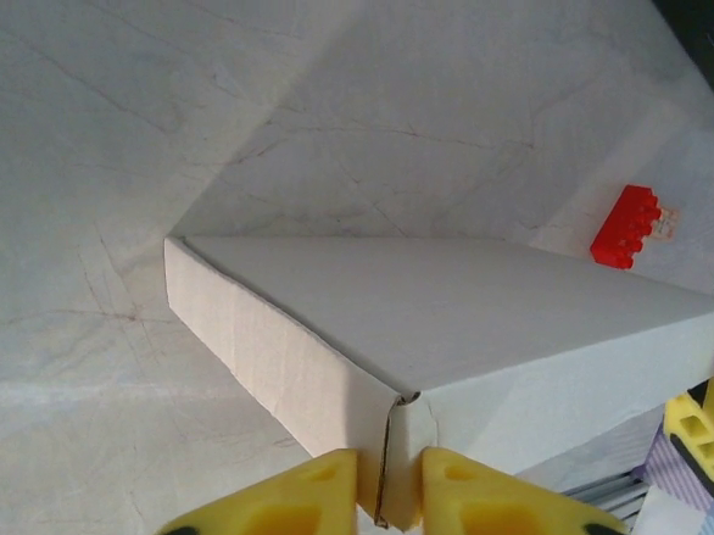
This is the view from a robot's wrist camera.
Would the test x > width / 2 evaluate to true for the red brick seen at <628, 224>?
yes

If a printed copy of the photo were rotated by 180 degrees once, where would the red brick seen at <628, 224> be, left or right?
left

